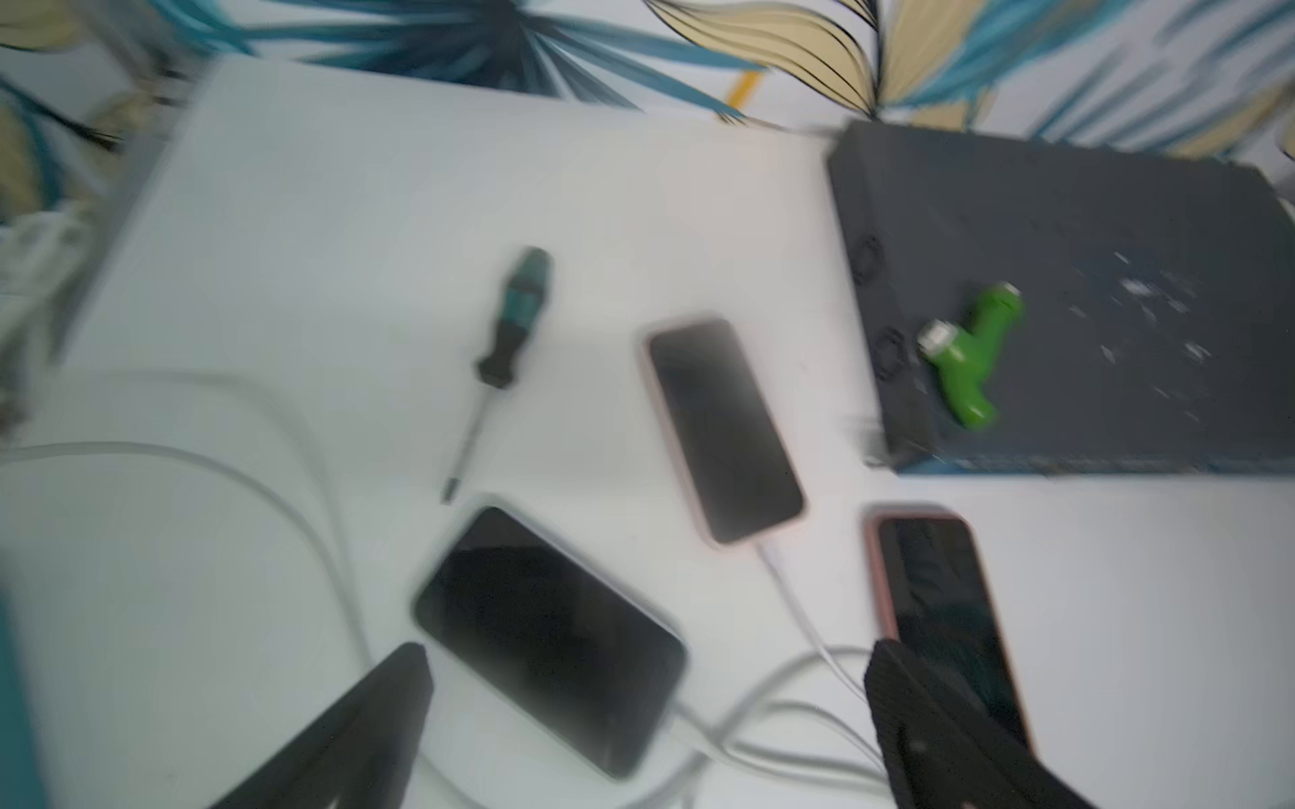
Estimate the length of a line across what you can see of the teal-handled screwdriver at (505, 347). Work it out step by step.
Real size ≈ 16.9 cm
Edges: (449, 502), (541, 249)
Apparent size = √((541 − 449)² + (502 − 249)²) = 269 px
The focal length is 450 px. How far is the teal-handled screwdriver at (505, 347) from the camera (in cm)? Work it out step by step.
Depth = focal length × real size / apparent size = 450 × 16.9 / 269 = 28.3 cm
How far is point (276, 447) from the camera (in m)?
0.27
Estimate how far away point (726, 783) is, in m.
0.24
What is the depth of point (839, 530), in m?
0.30
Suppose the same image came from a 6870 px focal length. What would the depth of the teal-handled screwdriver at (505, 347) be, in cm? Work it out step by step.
Depth = focal length × real size / apparent size = 6870 × 16.9 / 269 = 431.6 cm
